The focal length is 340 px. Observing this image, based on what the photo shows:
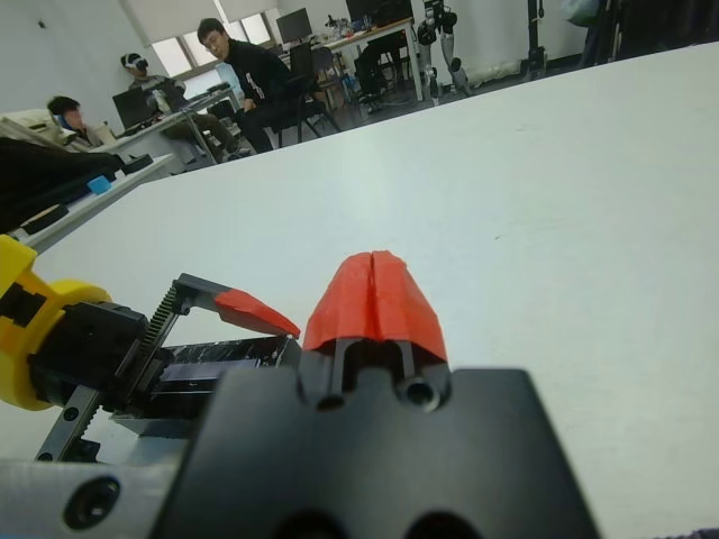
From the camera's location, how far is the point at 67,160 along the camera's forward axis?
96.7 centimetres

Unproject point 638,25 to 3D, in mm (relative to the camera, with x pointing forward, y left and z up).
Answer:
(1374, -1140, 1134)

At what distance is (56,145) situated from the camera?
1040mm

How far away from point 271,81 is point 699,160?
2.220 metres

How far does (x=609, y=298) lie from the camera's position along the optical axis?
0.180 metres

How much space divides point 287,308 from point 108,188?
3.323 feet

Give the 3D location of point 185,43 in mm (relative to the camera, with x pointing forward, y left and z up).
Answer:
(2962, 1658, 2222)

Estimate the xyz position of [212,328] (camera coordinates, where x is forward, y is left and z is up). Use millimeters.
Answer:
(273, 129, -30)

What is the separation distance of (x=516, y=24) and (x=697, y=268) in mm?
2723

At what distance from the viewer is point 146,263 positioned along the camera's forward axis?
431 mm

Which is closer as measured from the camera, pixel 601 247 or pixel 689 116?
pixel 601 247

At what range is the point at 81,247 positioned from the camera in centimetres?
59.1

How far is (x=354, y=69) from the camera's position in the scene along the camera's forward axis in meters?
2.857

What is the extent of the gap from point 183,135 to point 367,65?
156.8 centimetres

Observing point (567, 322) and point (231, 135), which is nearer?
point (567, 322)

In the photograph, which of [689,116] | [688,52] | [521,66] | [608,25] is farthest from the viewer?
[521,66]

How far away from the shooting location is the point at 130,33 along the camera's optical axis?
2608 mm

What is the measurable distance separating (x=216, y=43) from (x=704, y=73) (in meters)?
2.288

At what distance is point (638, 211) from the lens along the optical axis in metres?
0.223

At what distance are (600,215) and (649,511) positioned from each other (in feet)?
0.616

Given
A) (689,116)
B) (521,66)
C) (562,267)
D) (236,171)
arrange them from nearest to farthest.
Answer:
(562,267)
(689,116)
(236,171)
(521,66)

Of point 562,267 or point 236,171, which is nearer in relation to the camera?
point 562,267

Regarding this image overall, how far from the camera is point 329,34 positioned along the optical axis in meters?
2.701
